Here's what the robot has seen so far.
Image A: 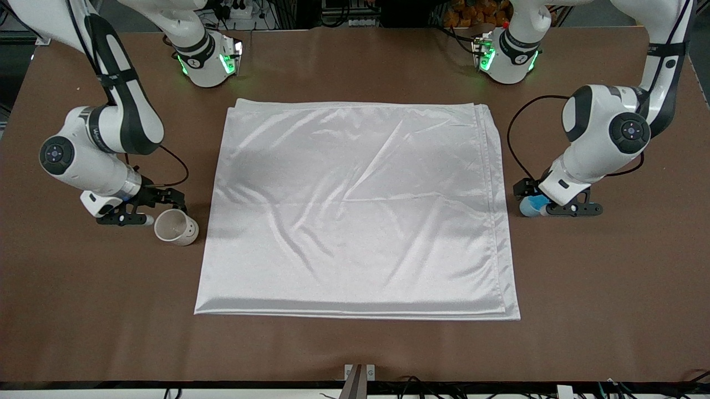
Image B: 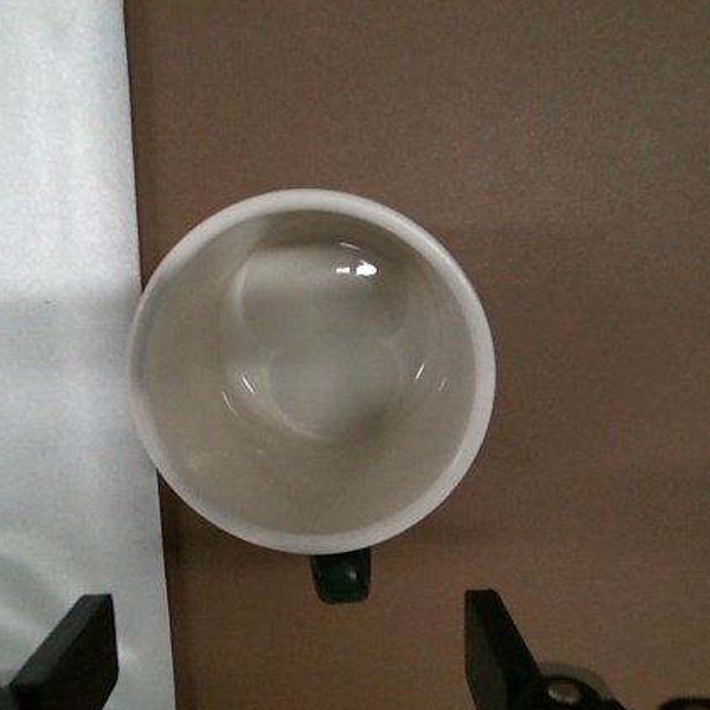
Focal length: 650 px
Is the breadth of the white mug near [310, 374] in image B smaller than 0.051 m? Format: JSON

{"result": false}

